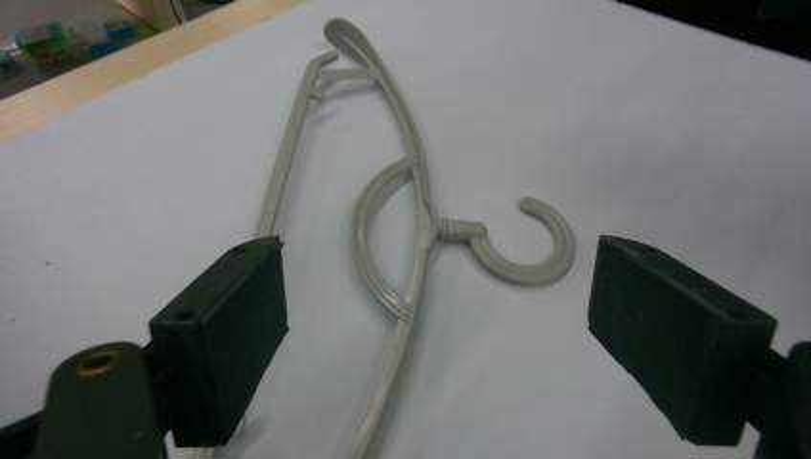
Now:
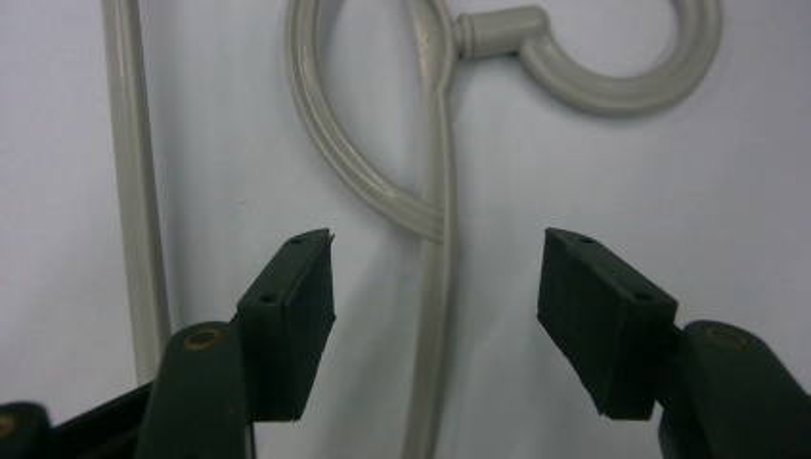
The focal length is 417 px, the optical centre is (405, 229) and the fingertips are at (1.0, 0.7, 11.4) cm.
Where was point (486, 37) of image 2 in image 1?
[453, 231]
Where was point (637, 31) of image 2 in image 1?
[535, 245]
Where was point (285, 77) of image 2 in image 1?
[348, 236]
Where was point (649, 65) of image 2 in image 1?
[539, 261]
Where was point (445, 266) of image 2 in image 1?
[406, 335]
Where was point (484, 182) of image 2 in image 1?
[440, 302]
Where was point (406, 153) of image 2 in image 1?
[400, 277]
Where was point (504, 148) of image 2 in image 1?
[454, 288]
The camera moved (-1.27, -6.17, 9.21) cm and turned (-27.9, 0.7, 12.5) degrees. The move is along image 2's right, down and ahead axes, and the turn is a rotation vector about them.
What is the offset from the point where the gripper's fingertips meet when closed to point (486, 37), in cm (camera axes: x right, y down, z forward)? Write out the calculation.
Same point in image 1: (453, 231)
Lens distortion: small
Without the rotation = (453, 231) rotated by (27.9, -0.7, -12.5) degrees = (429, 1)
Disparity in x = 429 - 486 = -57 px
Pixels from centre = 429 - 405 = 24 px
Depth = (focal length * move right - pixels from centre * move ahead) / disparity = (417 * (-1.27) - 24 * 9.21) / (-57) = (-529.59 - 221.04) / (-57) = -750.63 / (-57) = 13.2 cm
Right of the camera = (x - centre x) * depth / focal length = (486 - 405) * 13.2 / 417 = 2.6 cm
Down from the camera = (y - centre y) * depth / focal length = (37 - 229) * 13.2 / 417 = -6.1 cm
Offset = (right, down, depth) - fingertips = (2.6, -6.1, 13.2) - (1.0, 0.7, 11.4) = (1.6, -6.8, 1.8) cm
Between the fingers? no
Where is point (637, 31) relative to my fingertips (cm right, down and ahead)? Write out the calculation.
Same point in image 1: (535, 245)
Lens distortion: small
Without the rotation = (535, 245) rotated by (27.9, -0.7, -12.5) degrees = (522, -3)
Disparity in x = 522 - 637 = -115 px
Pixels from centre = 522 - 405 = 117 px
Depth = (focal length * move right - pixels from centre * move ahead) / disparity = (417 * (-1.27) - 117 * 9.21) / (-115) = (-529.59 - 1077.57) / (-115) = -1607.16 / (-115) = 14.0 cm
Right of the camera = (x - centre x) * depth / focal length = (637 - 405) * 14.0 / 417 = 7.8 cm
Down from the camera = (y - centre y) * depth / focal length = (31 - 229) * 14.0 / 417 = -6.6 cm
Offset = (right, down, depth) - fingertips = (7.8, -6.6, 14.0) - (1.0, 0.7, 11.4) = (6.8, -7.3, 2.6) cm
Between the fingers? no
